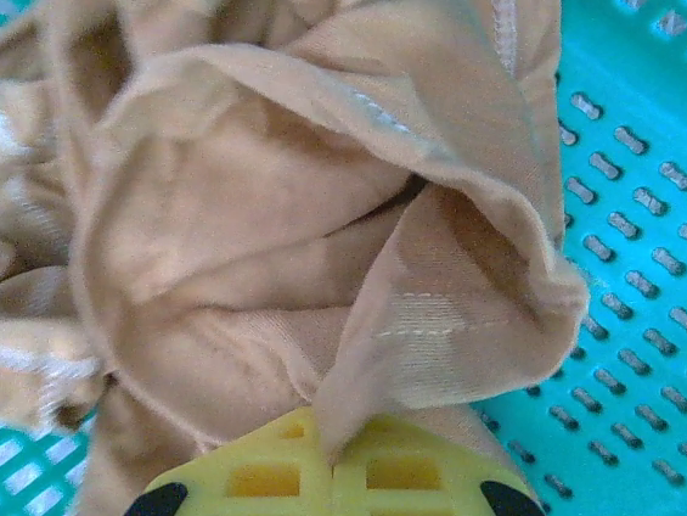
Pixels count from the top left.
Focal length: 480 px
the perforated teal floor at (642, 202) depth (cm) = 13.4
Distance (the spot at pixel (79, 426), the perforated teal floor at (642, 202)) (cm) = 19.1
nearest pick (the spot at pixel (384, 56), the spot at pixel (685, 144)) = spot at pixel (384, 56)
the spot at pixel (685, 144) ↔ the spot at pixel (384, 56) distance (cm) = 9.0
the spot at pixel (394, 438) camera distance (cm) = 7.7
